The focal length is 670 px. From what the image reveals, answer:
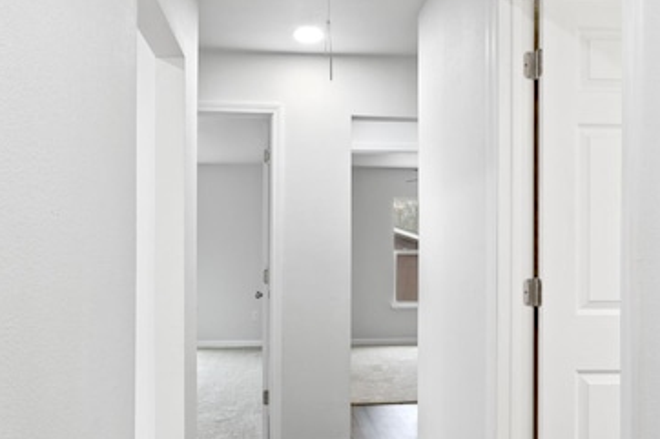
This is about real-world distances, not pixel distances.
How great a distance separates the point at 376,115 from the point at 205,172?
5.26m

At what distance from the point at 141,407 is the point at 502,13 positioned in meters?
2.35

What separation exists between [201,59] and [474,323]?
2.66 metres

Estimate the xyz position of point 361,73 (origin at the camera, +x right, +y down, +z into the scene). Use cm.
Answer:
(21, -93, 439)

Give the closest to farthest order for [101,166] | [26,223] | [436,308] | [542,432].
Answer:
[26,223] < [101,166] < [542,432] < [436,308]

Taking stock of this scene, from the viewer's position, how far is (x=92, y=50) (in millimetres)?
1531

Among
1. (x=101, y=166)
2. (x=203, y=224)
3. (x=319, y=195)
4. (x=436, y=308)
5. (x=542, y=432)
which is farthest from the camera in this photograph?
(x=203, y=224)

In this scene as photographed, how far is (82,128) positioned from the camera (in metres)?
1.45

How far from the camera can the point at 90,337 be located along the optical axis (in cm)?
149

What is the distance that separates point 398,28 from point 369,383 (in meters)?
3.92

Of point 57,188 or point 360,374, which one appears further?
point 360,374

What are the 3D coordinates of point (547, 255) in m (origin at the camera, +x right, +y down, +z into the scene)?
(0.74, 0.13, 2.23)

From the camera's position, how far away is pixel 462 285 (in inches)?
105

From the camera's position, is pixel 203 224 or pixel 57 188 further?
pixel 203 224

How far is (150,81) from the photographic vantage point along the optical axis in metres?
3.13

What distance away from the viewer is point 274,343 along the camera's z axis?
417 centimetres

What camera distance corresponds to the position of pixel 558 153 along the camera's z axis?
7.44 feet

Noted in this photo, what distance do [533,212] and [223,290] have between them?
751 centimetres

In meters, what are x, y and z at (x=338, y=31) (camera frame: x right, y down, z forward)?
(0.05, -1.08, 3.97)

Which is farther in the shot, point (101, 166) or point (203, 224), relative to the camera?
point (203, 224)

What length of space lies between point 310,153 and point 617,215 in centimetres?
233

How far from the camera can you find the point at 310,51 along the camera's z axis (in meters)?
4.29

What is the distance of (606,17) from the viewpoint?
2.30 m
